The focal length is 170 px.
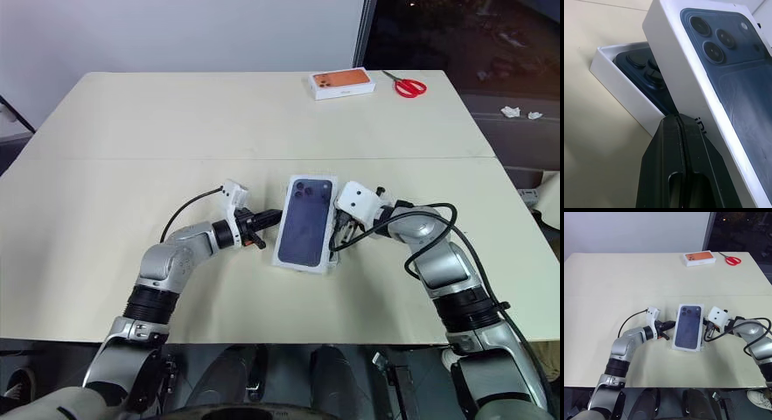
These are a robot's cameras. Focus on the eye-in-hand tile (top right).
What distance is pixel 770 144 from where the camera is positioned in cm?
9.9

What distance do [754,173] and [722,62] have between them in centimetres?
6.3

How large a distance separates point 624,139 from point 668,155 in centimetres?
6.2

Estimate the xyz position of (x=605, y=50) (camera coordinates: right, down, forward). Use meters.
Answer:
(-0.047, -0.040, 0.126)

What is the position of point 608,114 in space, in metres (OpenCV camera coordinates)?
(-0.043, 0.008, 0.122)

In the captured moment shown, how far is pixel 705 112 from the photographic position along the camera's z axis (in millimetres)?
85

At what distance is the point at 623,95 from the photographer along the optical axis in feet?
0.408

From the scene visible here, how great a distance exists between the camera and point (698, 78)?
0.281 feet

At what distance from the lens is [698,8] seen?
113 mm

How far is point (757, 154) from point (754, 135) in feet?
0.033

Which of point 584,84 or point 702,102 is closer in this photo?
point 702,102

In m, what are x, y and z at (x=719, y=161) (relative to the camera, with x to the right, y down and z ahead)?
(0.019, 0.021, 0.063)

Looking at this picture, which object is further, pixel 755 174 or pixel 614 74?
pixel 614 74

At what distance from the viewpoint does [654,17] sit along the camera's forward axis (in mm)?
97

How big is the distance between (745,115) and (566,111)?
0.358 ft

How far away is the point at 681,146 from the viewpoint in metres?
0.065

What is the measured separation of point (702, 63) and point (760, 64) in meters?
0.066

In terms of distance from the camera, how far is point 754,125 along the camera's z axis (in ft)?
0.320

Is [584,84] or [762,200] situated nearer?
[762,200]

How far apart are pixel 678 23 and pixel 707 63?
0.027 meters

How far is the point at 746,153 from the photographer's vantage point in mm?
84
